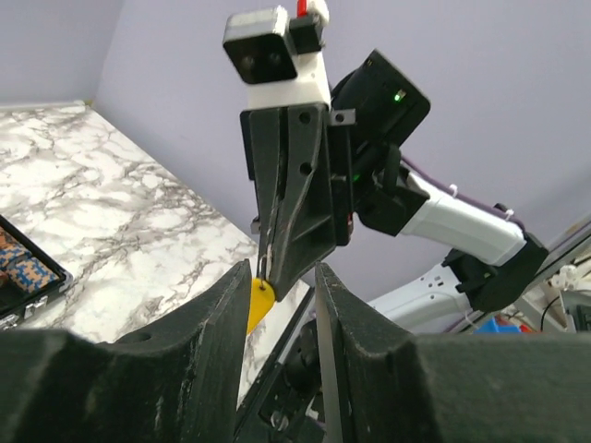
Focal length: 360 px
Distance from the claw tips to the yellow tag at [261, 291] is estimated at 5.3 centimetres.
